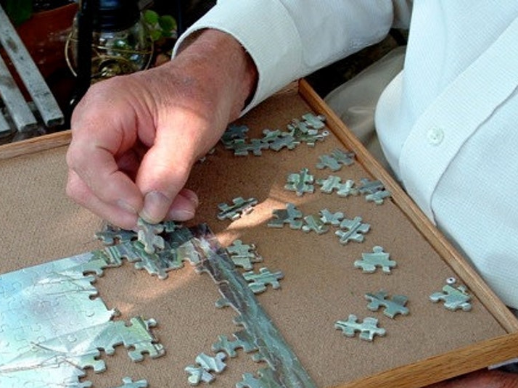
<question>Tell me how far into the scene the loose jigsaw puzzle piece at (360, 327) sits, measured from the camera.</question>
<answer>Looks like 93 cm.</answer>
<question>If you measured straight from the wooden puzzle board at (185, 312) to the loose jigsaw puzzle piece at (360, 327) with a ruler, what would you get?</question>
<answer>11 cm or so.</answer>
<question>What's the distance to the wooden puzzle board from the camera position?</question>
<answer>That's 94 cm.</answer>
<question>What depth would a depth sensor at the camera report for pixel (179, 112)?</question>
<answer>I'd estimate 103 cm.</answer>
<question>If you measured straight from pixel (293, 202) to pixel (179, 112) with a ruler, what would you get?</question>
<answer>Estimated: 10 cm.</answer>
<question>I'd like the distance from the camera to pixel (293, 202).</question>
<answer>It's about 102 cm away.</answer>
